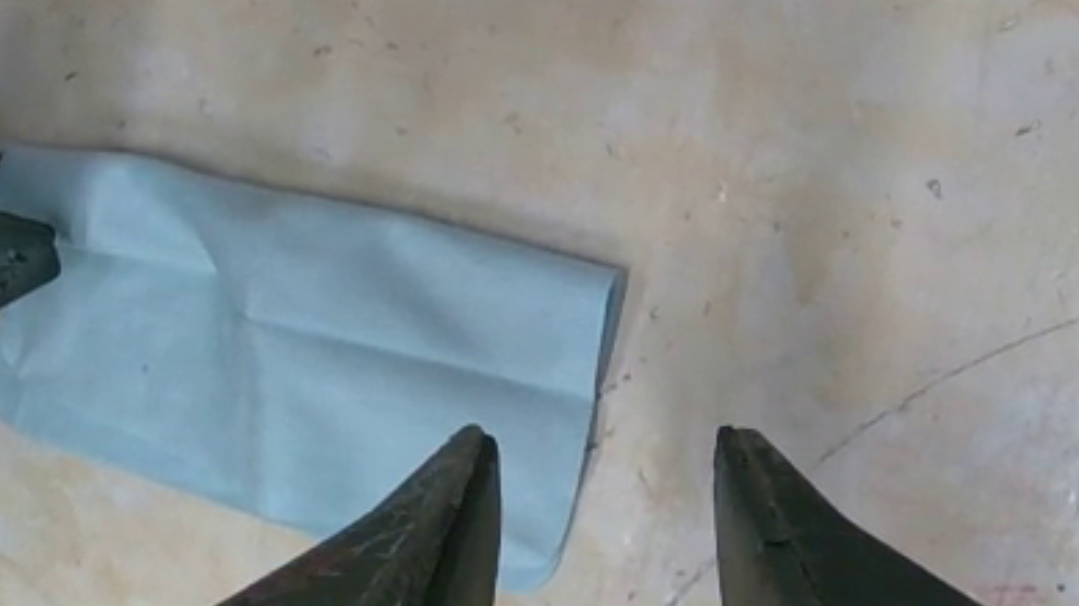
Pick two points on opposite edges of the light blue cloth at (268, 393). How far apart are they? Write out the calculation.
True size ≈ 6.7 cm
Edges: (238, 507), (320, 200)
Size in the image = sqrt((320 - 238)^2 + (507 - 200)^2) = 318 px
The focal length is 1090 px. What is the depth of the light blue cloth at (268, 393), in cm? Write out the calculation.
Distance = focal length * true size / size in the image = 1090 * 6.7 / 318 = 23.0 cm
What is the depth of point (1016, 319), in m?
0.184
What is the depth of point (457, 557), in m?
0.106
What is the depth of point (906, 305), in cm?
18.8
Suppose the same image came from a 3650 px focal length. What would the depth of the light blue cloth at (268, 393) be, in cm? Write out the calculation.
Distance = focal length * true size / size in the image = 3650 * 6.7 / 318 = 76.9 cm
